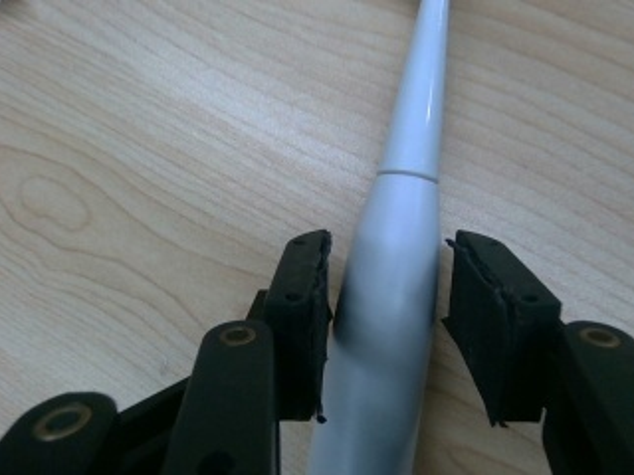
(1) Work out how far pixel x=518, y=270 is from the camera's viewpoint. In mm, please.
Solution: 76 mm
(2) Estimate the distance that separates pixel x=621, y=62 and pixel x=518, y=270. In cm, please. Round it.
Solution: 8 cm
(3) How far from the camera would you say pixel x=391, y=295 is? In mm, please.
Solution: 87 mm
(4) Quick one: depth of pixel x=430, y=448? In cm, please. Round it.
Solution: 11 cm
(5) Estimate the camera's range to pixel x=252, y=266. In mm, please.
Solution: 123 mm
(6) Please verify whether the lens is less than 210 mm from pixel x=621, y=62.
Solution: Yep
